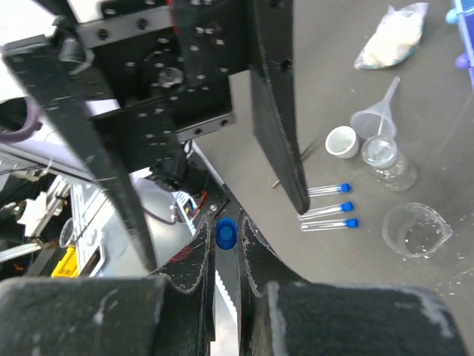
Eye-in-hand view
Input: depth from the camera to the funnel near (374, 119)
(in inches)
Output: 15.8 inches
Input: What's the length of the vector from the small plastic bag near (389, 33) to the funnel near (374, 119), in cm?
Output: 14.3 centimetres
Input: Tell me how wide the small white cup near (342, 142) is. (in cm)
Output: 4.8 centimetres
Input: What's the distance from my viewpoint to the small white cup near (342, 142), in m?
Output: 0.435 metres
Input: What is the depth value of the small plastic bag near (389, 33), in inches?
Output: 17.0 inches
